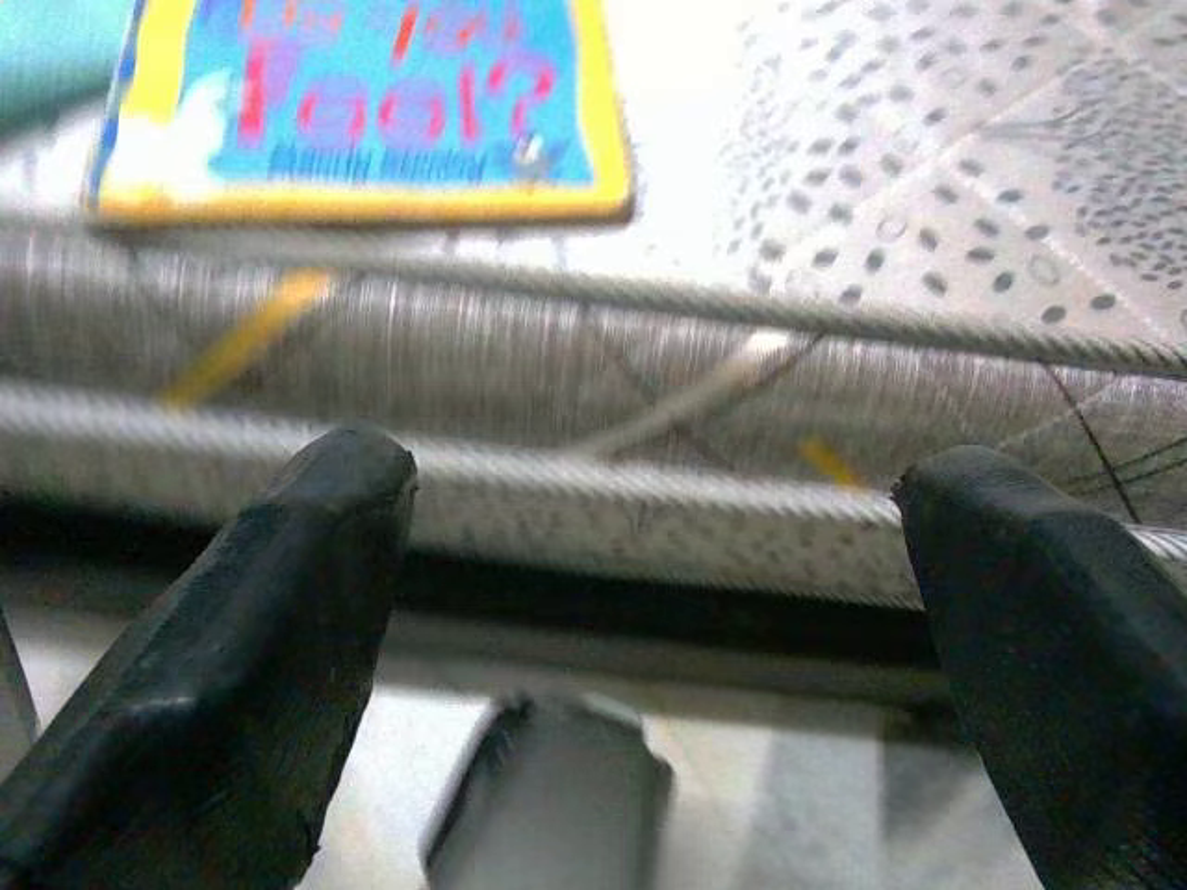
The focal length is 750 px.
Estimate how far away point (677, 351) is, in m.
0.243
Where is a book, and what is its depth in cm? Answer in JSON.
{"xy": [353, 110], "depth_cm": 26.1}
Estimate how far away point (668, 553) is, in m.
0.342
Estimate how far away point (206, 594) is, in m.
0.062
